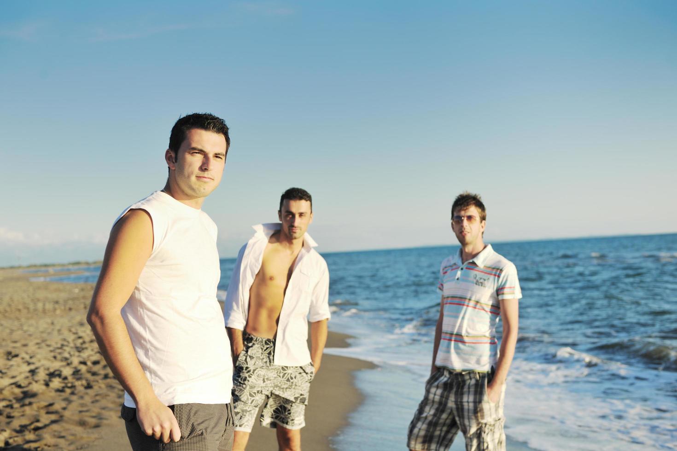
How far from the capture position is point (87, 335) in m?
10.3

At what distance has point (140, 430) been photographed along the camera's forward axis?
1.66m

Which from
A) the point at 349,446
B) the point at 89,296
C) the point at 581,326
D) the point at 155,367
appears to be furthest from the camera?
the point at 89,296

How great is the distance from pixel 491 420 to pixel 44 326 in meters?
11.9

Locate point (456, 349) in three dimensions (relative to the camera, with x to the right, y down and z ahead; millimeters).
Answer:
(785, 825, 3285)

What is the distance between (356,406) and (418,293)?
52.4 feet

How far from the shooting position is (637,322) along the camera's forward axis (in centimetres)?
1220

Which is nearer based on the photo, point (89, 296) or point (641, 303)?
point (641, 303)

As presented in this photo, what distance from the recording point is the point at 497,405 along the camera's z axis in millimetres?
3154

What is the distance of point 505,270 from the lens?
10.6 feet

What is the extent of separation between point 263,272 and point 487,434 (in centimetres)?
191

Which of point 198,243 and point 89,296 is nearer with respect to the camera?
point 198,243

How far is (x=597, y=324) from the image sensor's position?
40.2ft

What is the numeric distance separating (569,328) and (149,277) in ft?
39.4

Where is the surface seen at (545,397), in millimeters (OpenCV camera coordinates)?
(2688, 2234, 6402)

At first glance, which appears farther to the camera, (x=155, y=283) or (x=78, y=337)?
(x=78, y=337)

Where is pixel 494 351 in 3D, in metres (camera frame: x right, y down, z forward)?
(1.03, 0.84, 3.27)

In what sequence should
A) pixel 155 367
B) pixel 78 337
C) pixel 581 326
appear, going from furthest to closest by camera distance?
pixel 581 326
pixel 78 337
pixel 155 367

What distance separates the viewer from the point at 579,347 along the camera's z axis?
9703mm

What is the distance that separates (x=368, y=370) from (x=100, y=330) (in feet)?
22.6

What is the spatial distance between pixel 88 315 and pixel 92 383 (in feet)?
18.8

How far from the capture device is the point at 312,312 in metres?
3.87

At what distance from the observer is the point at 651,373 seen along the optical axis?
7.62 meters
